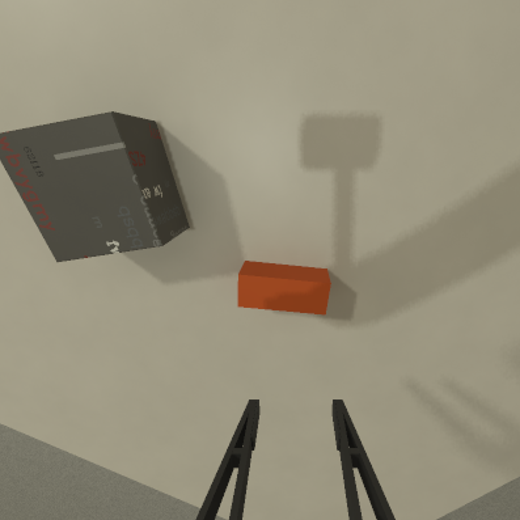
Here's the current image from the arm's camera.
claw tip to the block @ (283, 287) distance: 118 millimeters
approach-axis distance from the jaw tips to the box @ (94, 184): 95 millimeters
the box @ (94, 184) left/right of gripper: left
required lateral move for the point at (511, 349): right
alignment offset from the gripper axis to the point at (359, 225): 53 millimeters right, then 47 millimeters up
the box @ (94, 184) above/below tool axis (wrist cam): 85 millimeters up
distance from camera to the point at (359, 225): 244 millimeters
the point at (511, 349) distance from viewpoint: 302 millimeters
